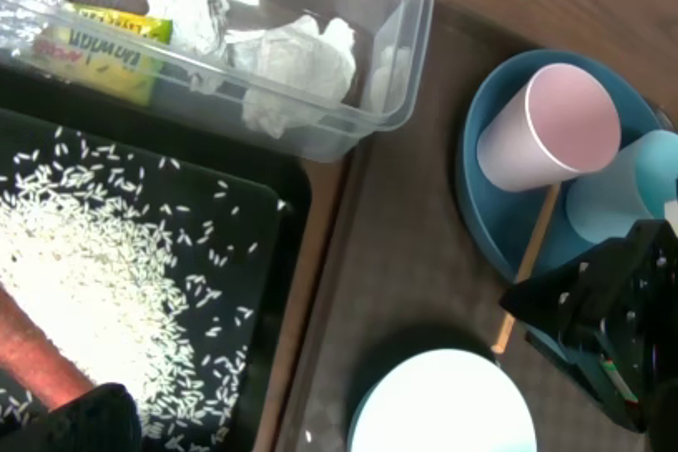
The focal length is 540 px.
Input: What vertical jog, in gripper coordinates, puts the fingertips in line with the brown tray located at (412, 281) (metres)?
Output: 0.135 metres down
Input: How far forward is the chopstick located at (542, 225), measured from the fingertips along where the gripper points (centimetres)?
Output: 27.2 centimetres
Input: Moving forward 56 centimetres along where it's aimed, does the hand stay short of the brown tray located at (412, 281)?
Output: no
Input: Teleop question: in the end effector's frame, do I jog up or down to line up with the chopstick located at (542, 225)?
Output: down
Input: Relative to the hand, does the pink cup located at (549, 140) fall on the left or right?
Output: right
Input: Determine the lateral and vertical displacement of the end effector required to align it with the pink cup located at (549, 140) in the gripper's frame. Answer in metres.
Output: 0.103 metres to the right, 0.035 metres down
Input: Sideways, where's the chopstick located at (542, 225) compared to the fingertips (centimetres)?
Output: 10.9 centimetres to the right
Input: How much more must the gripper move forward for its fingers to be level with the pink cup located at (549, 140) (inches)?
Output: 10.3 inches
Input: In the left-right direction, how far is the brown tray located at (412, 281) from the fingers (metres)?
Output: 0.017 metres to the right
